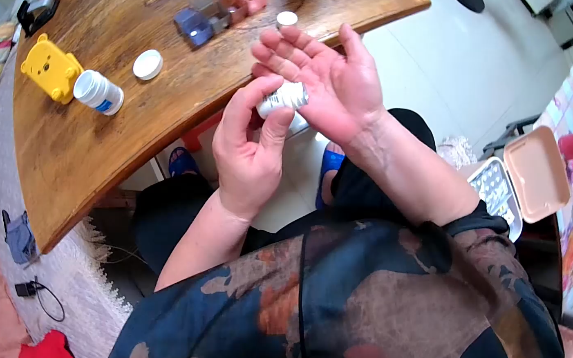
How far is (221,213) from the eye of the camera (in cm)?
26.3

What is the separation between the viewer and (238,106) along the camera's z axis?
0.203 m

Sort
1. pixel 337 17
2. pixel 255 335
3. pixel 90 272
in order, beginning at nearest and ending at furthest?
pixel 255 335
pixel 337 17
pixel 90 272

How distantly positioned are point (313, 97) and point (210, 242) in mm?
196

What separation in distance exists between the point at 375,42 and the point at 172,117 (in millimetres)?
1032

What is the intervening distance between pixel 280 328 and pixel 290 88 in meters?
0.212

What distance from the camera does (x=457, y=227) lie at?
248 millimetres

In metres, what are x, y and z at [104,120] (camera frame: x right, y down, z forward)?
(-0.241, -0.078, 0.264)

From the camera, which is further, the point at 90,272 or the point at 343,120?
the point at 90,272

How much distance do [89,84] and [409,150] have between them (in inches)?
14.09

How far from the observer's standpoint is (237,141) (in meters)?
0.215

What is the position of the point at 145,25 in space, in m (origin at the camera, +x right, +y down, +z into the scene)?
(-0.207, -0.228, 0.279)

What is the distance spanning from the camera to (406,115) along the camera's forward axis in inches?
19.68

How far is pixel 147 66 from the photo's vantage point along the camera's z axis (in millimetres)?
260

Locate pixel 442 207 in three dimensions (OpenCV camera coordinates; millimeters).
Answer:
(185, 33, 258)

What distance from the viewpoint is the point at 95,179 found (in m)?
0.257

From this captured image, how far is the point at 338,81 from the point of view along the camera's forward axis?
0.771 feet

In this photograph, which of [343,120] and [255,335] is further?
[343,120]

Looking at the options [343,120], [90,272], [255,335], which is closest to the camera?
[255,335]

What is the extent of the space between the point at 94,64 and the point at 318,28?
1.099 ft

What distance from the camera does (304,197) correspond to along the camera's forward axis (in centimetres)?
90.0

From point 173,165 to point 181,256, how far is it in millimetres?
626
